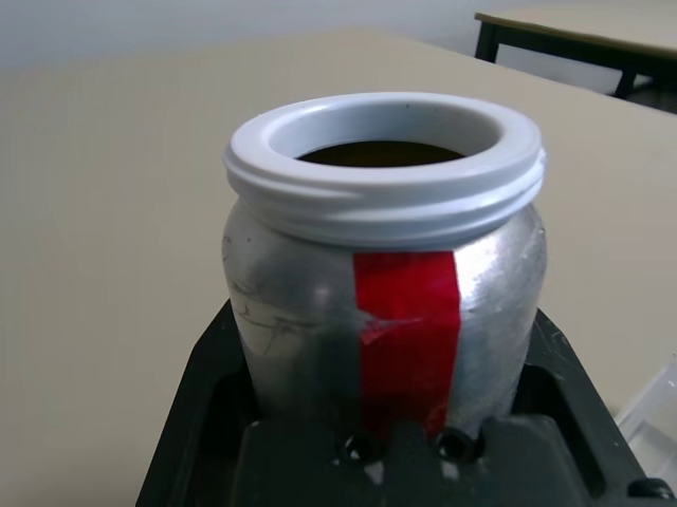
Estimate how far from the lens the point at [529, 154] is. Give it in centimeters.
6.3 centimeters
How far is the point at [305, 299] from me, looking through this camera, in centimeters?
6.4 centimeters
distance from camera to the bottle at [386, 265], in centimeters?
6.3 centimeters
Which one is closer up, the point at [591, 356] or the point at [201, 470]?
The point at [201, 470]
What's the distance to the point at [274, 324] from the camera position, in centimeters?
6.8 centimeters
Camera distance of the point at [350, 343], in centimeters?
6.3 centimeters
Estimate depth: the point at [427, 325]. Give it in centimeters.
6.2 centimeters
